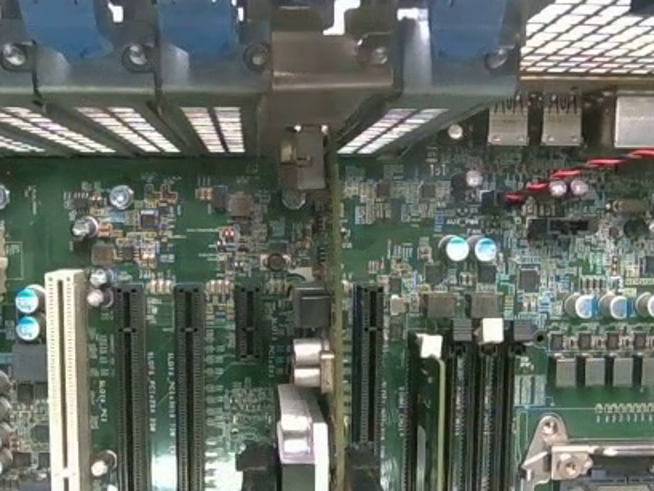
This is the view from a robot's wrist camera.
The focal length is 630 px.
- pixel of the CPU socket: (621, 461)
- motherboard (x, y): (239, 279)
